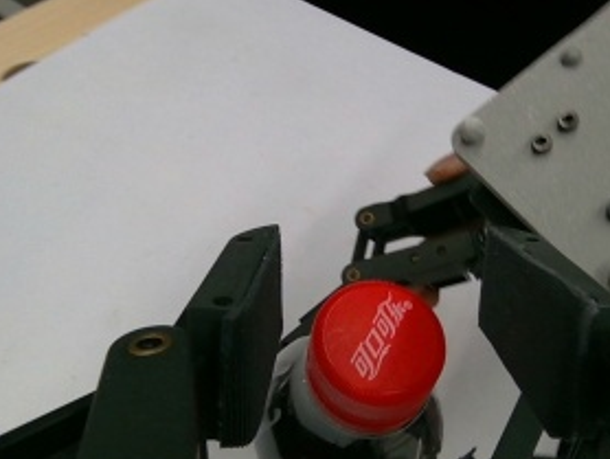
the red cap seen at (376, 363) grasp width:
1.2 in
